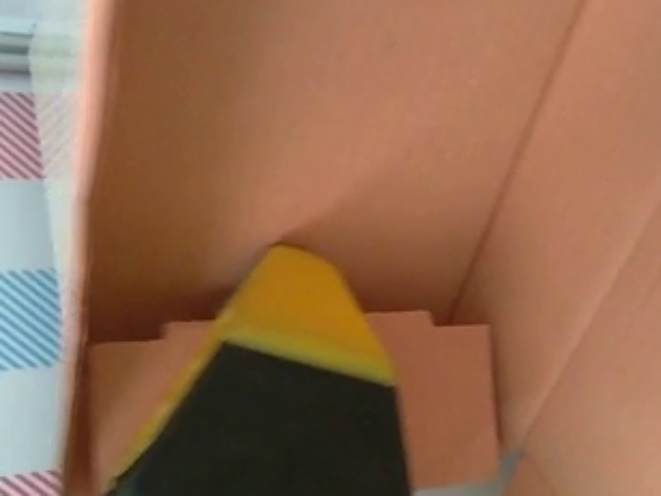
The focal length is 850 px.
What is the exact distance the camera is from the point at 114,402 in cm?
16.8

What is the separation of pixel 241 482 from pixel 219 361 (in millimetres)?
22

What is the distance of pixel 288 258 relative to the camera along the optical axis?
0.598 ft

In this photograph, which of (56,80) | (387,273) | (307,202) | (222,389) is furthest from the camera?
(56,80)

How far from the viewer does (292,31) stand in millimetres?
149

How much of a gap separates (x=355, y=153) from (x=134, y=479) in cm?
7.7

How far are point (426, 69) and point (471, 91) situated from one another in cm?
1.2

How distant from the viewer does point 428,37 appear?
16.1cm

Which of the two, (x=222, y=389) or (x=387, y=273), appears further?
(x=387, y=273)

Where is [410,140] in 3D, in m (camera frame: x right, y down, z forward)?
(0.017, -0.022, 0.176)

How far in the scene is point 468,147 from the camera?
0.182 meters

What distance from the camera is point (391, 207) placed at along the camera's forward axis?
18.8 cm

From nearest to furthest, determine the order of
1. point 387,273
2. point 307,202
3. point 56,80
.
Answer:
point 307,202, point 387,273, point 56,80

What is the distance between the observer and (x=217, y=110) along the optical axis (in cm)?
15.3

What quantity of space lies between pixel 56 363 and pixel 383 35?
63.5cm

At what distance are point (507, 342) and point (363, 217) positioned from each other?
49 mm

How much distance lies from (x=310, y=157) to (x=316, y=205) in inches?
0.52

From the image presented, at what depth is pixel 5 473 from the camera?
67.5cm

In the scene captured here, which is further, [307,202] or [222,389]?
[307,202]

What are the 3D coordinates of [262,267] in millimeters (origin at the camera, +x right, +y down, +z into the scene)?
(-14, 4, 176)

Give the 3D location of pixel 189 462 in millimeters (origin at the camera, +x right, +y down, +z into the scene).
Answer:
(-25, 38, 147)

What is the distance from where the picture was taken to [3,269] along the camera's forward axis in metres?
0.733
